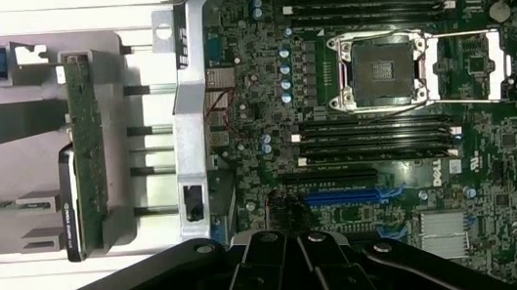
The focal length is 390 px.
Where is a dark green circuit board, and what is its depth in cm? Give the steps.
Position in the image: (86, 124)
Opposite edges: (78, 54), (96, 248)
Size in the image = √((96 - 78)² + (248 - 54)²) = 195 px
Physical size ≈ 16.4 cm
Depth = focal length · physical size / size in the image = 390 · 16.4 / 195 = 32.8 cm
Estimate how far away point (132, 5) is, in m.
0.368
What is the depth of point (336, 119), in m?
0.357
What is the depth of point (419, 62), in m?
0.353
